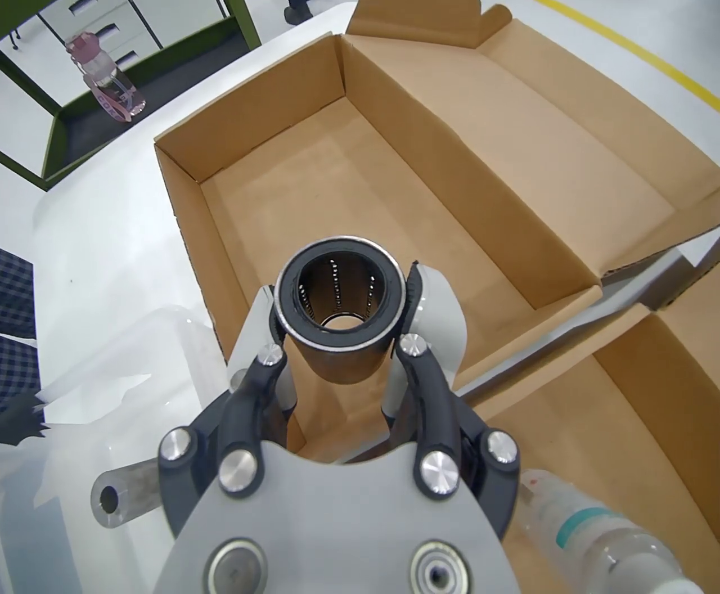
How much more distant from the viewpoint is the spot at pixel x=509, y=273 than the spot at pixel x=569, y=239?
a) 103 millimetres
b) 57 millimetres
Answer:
b) 57 millimetres
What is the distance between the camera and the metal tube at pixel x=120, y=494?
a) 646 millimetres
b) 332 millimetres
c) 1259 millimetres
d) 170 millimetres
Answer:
d) 170 millimetres
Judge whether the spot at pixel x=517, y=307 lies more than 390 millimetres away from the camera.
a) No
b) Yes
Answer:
a) No
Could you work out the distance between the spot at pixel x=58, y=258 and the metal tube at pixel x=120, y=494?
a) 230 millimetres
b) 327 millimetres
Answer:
b) 327 millimetres
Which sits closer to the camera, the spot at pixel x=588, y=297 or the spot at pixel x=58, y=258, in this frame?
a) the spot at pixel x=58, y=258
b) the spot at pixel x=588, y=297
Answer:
b) the spot at pixel x=588, y=297
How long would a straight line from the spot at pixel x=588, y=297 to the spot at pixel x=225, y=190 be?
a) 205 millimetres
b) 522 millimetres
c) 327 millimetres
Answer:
c) 327 millimetres
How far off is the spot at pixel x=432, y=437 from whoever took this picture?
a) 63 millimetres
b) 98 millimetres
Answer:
a) 63 millimetres
